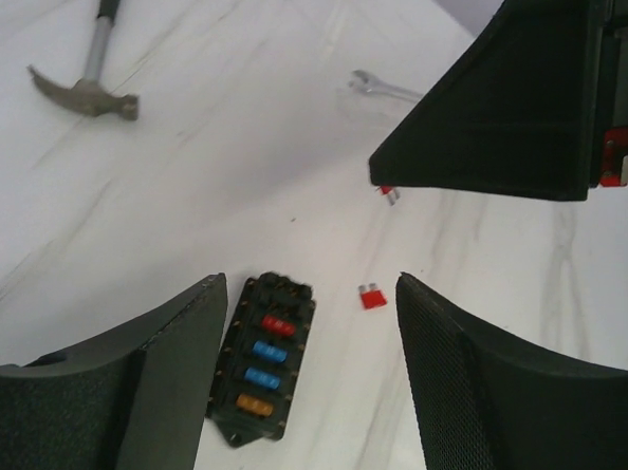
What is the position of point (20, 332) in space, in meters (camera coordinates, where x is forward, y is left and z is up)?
(0.232, 0.167, -0.055)

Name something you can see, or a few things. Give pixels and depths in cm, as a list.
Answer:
- fuse box (260, 353): 23.5 cm
- small wrench (379, 85): 46.0 cm

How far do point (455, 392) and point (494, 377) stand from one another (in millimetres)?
21

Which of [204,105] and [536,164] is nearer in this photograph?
[536,164]

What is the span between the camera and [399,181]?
0.569 feet

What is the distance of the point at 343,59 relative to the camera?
1.525 feet

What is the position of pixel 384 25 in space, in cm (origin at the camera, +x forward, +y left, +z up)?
(53.2, -9.1, 27.2)

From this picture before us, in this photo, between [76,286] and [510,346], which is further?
[76,286]

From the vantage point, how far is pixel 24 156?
284 millimetres

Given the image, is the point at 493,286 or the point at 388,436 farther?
the point at 493,286

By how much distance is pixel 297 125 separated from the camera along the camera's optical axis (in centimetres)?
38.8

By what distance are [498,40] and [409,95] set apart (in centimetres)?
35.0

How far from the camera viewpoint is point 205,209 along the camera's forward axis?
31.1 cm

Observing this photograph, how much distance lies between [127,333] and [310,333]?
0.206 m

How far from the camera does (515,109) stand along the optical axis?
0.458 ft

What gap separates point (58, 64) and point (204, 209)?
176mm

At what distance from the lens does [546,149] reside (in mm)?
137

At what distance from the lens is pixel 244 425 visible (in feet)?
0.746
